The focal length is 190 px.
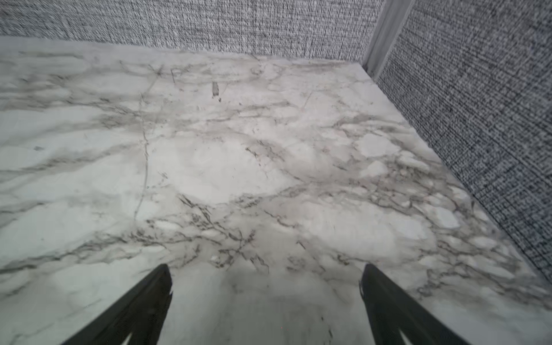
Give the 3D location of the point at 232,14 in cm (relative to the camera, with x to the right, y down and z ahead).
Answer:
(-7.2, -28.9, 39.3)

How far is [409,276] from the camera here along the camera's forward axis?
0.479 ft

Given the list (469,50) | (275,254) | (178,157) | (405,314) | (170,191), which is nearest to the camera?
(405,314)

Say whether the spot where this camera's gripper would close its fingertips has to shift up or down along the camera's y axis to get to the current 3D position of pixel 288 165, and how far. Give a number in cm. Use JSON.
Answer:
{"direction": "up", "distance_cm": 5.1}

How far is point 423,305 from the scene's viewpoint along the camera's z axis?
0.14 metres

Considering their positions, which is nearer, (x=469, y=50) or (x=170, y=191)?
(x=170, y=191)

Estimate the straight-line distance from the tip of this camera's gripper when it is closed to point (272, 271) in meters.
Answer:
0.05

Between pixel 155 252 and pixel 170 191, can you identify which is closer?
pixel 155 252

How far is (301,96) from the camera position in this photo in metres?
0.31

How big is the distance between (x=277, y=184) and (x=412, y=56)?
380 millimetres

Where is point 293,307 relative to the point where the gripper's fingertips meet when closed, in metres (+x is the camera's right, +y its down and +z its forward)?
(0.018, 0.038, 0.033)

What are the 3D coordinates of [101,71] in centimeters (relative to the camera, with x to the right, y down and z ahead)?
(-26.5, -14.2, 30.8)

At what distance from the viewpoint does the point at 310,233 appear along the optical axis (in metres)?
0.16

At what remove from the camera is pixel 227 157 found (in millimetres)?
210

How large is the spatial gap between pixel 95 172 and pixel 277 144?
184mm

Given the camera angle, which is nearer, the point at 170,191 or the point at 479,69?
the point at 170,191

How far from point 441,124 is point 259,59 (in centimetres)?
33.5

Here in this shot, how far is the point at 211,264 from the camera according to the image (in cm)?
14.1

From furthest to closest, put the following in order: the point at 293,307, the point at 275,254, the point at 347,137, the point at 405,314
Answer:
the point at 347,137
the point at 275,254
the point at 293,307
the point at 405,314

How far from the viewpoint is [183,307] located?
0.404 feet

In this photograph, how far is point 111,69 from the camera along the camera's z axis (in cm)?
31.4

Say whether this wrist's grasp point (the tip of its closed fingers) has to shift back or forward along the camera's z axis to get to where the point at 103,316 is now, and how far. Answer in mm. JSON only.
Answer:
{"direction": "back", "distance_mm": 30}

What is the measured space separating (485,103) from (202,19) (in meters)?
0.49

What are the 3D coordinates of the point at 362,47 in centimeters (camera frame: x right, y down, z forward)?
(22.0, -25.6, 44.4)

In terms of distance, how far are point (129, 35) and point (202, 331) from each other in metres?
0.52

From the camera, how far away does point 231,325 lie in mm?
119

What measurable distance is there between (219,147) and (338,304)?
17.3 cm
